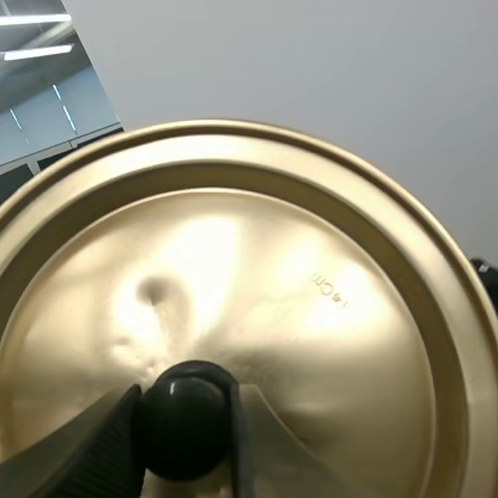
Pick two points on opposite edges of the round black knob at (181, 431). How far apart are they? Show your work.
True span ≈ 3.0 cm
Edge pixels: (181, 364), (181, 480)
Apparent span = 480 - 364 = 116 px
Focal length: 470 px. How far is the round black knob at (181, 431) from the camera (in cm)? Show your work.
Depth = focal length × true span / apparent span = 470 × 3.0 / 116 = 12.2 cm
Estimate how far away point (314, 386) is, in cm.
13.5
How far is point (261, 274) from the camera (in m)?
0.143
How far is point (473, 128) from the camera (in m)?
0.464
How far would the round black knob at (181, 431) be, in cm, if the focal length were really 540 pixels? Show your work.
Depth = focal length × true span / apparent span = 540 × 3.0 / 116 = 14.0 cm
